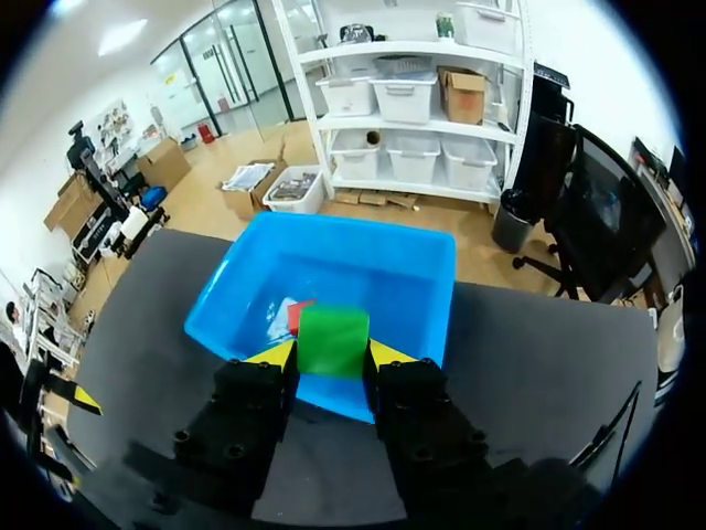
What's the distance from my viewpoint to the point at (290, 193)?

It's roughly 5 feet from the lens.

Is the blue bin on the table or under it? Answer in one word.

On

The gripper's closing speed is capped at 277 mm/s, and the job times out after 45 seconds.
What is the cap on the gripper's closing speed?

The gripper's closing speed is capped at 277 mm/s.

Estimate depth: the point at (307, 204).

Roughly 4 feet from the viewpoint.

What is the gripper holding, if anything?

The gripper is holding a green block between its yellow-tipped fingers.

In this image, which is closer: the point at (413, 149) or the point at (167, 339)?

Going with the point at (167, 339).

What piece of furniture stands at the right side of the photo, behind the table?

A black office chair

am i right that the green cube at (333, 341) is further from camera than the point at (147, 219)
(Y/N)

N.

